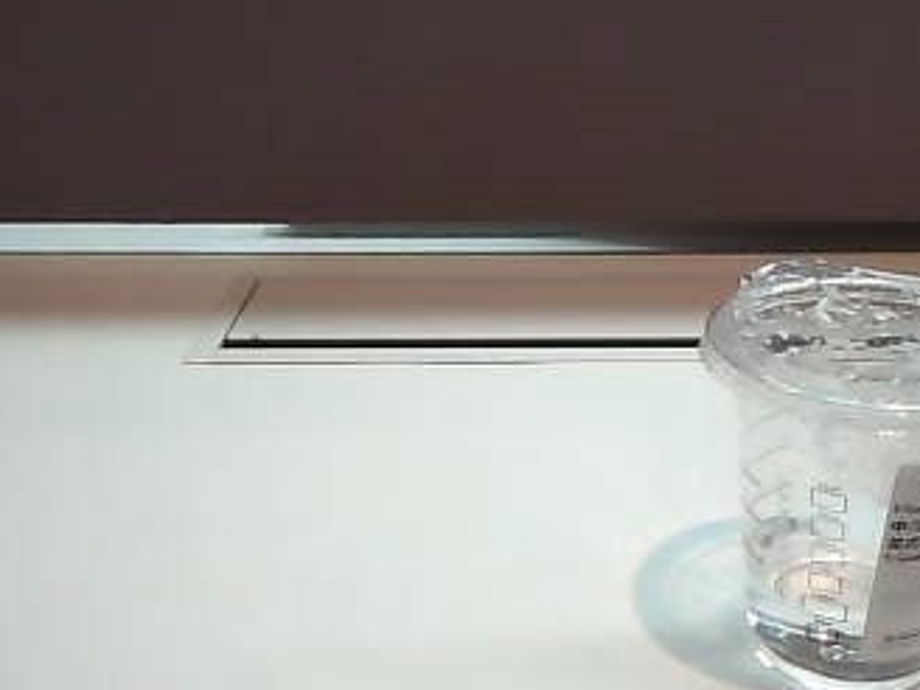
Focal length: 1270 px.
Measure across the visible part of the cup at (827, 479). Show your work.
Physical span ≈ 12.2 cm
Edge pixels: (757, 650), (911, 276)
Span in the image = √((911 − 757)² + (650 − 276)²) = 404 px
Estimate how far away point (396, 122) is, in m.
0.703
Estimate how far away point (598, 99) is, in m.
0.695
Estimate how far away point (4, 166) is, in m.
0.718
